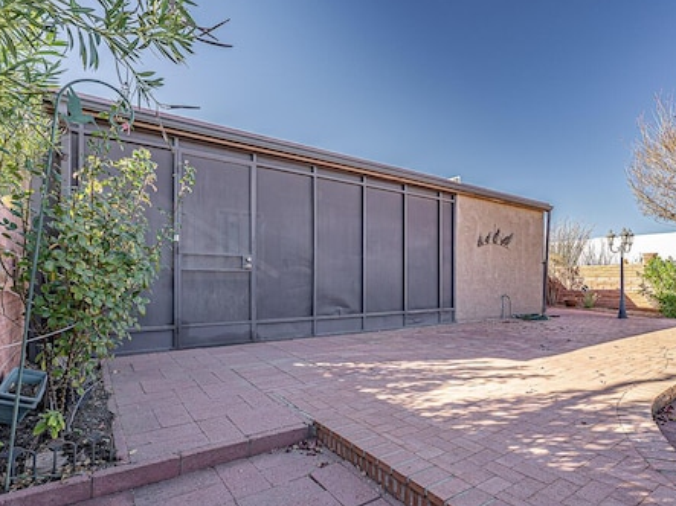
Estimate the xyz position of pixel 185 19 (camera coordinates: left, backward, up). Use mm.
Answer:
(648, -1860, 1016)

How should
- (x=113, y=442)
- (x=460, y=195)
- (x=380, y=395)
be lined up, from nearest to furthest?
(x=113, y=442)
(x=380, y=395)
(x=460, y=195)

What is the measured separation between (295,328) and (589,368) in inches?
158

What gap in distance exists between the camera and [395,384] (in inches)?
134

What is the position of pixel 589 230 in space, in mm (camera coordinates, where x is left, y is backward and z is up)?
(-11241, -16062, 944)

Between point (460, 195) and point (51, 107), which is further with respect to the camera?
point (460, 195)

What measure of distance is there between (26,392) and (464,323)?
274 inches

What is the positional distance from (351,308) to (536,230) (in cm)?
599

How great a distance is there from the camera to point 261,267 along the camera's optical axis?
19.0ft

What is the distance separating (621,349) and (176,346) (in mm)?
5957

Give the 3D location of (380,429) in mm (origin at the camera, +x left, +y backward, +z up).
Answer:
(-287, -2369, -1132)

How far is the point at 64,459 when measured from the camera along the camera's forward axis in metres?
2.18

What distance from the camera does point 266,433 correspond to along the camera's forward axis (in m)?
2.38

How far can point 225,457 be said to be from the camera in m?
2.22

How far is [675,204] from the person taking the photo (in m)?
8.40

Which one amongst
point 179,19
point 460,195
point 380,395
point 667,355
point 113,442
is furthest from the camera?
point 460,195

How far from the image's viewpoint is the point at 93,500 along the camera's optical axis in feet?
6.36

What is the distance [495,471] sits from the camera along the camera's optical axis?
5.92 ft

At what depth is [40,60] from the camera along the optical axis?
2.37m

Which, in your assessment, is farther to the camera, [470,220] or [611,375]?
[470,220]

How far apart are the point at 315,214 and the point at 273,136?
1270 millimetres

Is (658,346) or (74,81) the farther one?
(658,346)

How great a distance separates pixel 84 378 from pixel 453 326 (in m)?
6.19
